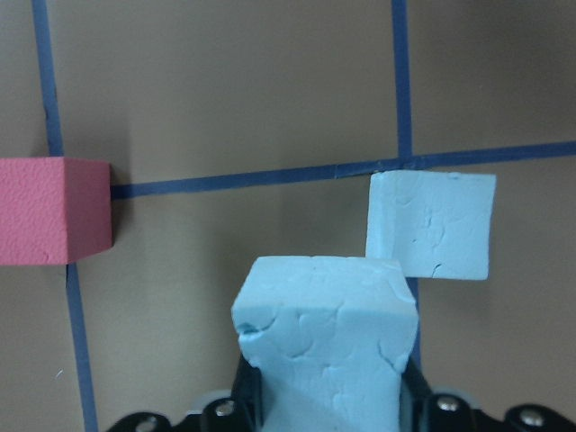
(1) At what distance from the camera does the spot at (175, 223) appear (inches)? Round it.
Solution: 12
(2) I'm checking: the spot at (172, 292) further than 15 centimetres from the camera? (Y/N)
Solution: Y
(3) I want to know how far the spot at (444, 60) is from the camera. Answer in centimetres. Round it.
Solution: 28
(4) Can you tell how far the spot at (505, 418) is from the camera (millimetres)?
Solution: 103
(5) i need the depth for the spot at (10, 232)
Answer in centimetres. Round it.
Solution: 24
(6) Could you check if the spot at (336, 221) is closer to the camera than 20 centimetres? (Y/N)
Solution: N
